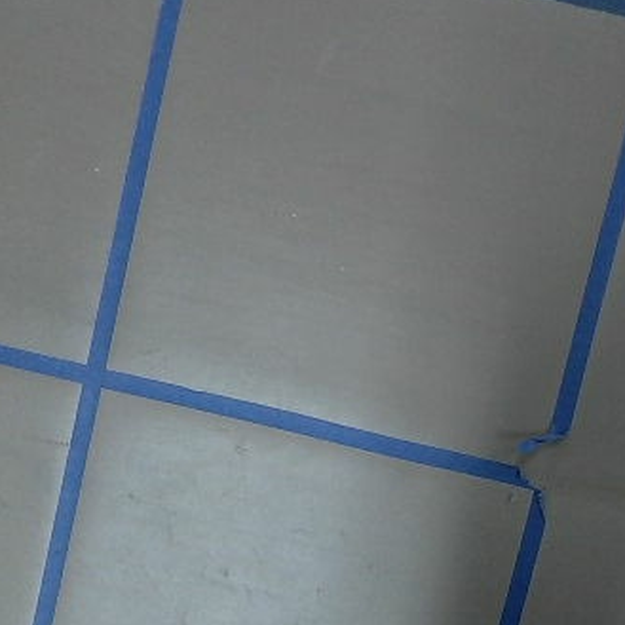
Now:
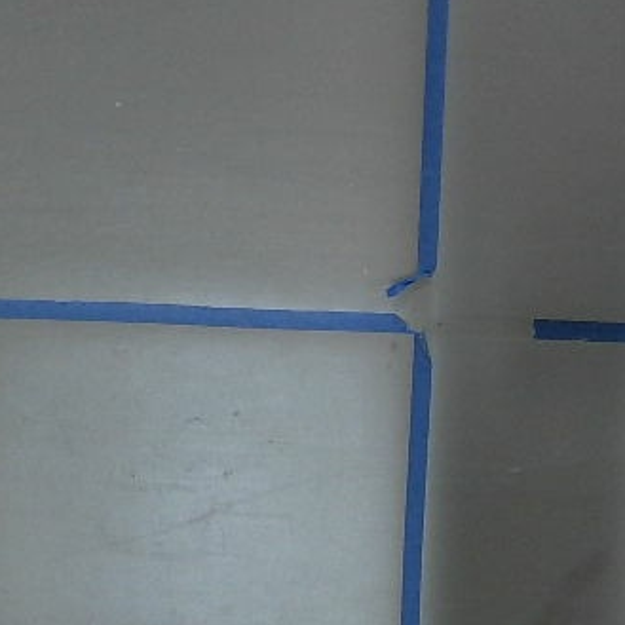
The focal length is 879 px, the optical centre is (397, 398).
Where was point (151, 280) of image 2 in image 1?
[287, 387]
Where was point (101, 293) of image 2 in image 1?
[236, 390]
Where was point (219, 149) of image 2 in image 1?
[382, 276]
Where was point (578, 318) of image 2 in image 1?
out of view
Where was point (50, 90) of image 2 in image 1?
[231, 188]
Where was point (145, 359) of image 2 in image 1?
[264, 463]
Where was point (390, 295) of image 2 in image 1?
[518, 448]
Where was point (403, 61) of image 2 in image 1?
[578, 230]
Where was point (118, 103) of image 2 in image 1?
[294, 214]
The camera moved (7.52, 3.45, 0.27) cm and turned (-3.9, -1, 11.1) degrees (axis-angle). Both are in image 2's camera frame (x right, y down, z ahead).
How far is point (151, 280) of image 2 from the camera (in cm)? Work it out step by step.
Match in image 1: (287, 387)
Lens distortion: small
With the camera's turn undone = (287, 387) rotated by (3.9, 1, -11.1) degrees = (296, 347)
Shift in x = 296 − 151 = 145 px
Pixels from centre = 296 − 397 = -101 px
Depth = (focal length × move right − pixels from centre × move ahead) / shift = (879 × 7.52 − (-101) × 0.27) / 145 = (6610.08 − (-27.27)) / 145 = 6637.35 / 145 = 45.8 cm
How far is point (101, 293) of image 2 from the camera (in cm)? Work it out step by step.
Match in image 1: (236, 390)
Lens distortion: small
With the camera's turn undone = (236, 390) rotated by (3.9, 1, -11.1) degrees = (247, 360)
Shift in x = 247 − 101 = 146 px
Pixels from centre = 247 − 397 = -150 px
Depth = (focal length × move right − pixels from centre × move ahead) / shift = (879 × 7.52 − (-150) × 0.27) / 146 = (6610.08 − (-40.5)) / 146 = 6650.58 / 146 = 45.6 cm
